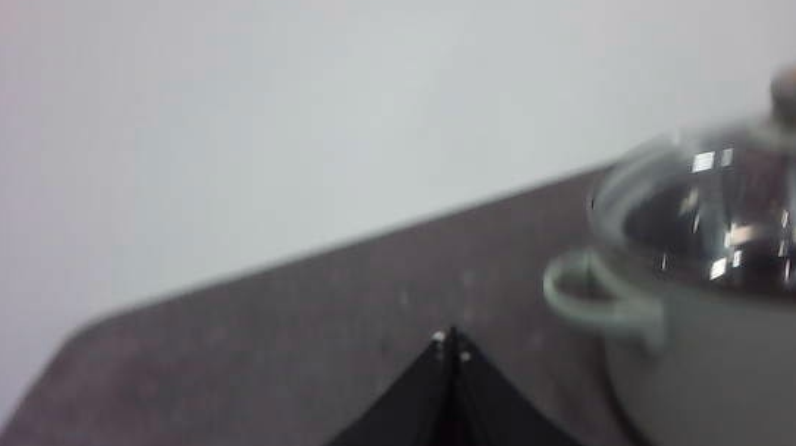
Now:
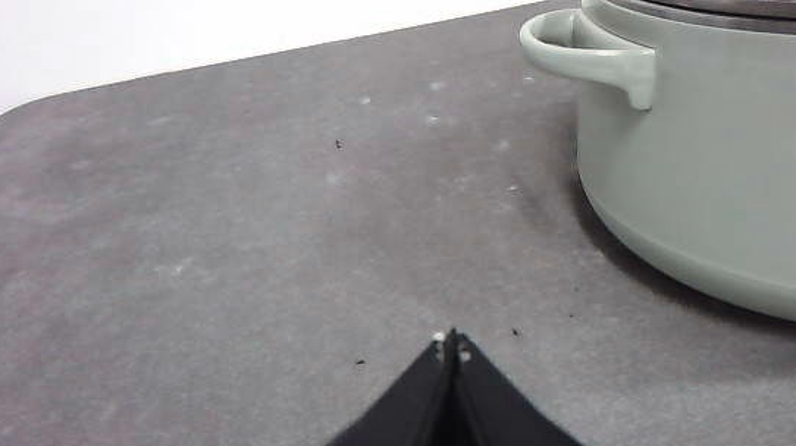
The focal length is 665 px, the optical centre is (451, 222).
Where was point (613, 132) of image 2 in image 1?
[636, 365]
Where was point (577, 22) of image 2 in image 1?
[591, 270]
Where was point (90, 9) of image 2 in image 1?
[151, 232]
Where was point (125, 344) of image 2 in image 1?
out of view
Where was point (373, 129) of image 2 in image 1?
[414, 332]
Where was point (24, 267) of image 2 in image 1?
out of view
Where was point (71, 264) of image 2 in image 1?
out of view
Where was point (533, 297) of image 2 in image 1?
out of view
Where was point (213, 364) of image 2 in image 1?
out of view
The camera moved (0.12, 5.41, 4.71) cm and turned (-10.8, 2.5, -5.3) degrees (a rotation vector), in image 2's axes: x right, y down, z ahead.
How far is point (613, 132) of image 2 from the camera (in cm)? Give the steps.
In image 1: (636, 365)
Lens distortion: small
With the camera's turn undone = (636, 365) rotated by (10.8, -2.5, 5.3) degrees = (593, 251)
Disparity in y = 251 - 132 = 119 px
Pixels from centre = 251 - 222 = 29 px
Depth = (focal length × move down - pixels from centre × move ahead) / disparity = (665 × 5.41 - 29 × 4.71) / 119 = (3597.65 - 136.59) / 119 = 3461.06 / 119 = 29.1 cm
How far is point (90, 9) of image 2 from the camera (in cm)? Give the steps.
In image 1: (151, 232)
Lens distortion: small
With the camera's turn undone = (151, 232) rotated by (10.8, -2.5, 5.3) degrees = (115, 74)
Disparity in y = 74 - 9 = 65 px
Pixels from centre = 74 - 222 = -148 px
Depth = (focal length × move down - pixels from centre × move ahead) / disparity = (665 × 5.41 - (-148) × 4.71) / 65 = (3597.65 - (-697.08)) / 65 = 4294.73 / 65 = 66.1 cm
